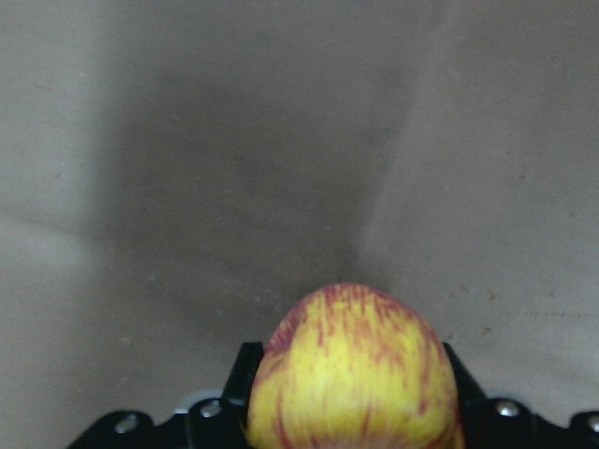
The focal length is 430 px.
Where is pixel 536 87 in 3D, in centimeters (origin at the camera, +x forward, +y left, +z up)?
(13.7, -7.4, 4.4)

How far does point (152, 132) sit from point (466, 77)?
0.104 metres

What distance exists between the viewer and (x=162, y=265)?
0.160 metres

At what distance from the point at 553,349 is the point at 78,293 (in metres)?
0.180

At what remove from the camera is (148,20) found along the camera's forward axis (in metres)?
0.137

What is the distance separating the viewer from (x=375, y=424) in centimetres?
9.5

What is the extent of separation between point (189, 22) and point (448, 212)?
105 mm

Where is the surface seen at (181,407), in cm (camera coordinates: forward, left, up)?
(17.3, 4.8, -7.2)

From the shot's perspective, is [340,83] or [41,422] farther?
[41,422]

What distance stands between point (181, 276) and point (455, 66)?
0.118m

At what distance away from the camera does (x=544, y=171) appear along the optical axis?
0.473ft

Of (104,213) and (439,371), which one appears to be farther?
(104,213)

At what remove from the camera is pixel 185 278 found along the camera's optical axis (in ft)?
0.526

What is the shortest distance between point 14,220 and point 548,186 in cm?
18.9

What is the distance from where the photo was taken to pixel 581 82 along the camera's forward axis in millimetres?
136

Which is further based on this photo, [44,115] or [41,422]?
[41,422]

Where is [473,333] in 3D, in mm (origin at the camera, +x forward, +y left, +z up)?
(161, -63, -40)

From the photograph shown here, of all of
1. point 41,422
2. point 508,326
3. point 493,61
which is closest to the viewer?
point 493,61

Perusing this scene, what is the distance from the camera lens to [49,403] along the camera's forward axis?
0.180m

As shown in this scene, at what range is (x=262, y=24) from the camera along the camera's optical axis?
136 mm

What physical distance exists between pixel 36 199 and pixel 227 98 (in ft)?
0.261

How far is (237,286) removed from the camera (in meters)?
0.160

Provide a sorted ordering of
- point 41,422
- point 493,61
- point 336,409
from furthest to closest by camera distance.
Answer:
1. point 41,422
2. point 493,61
3. point 336,409
